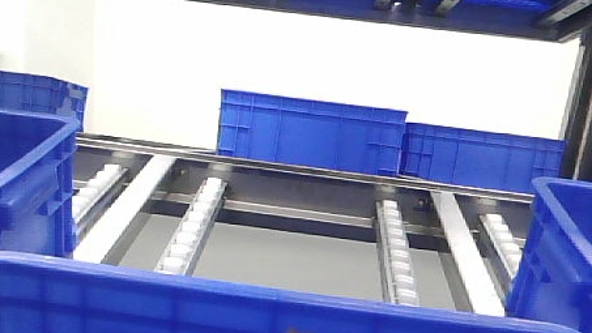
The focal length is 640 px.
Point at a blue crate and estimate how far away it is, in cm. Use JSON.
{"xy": [268, 128], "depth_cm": 128.9}
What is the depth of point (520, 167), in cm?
153.1
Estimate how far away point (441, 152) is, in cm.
153.1
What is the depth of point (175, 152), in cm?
104.3
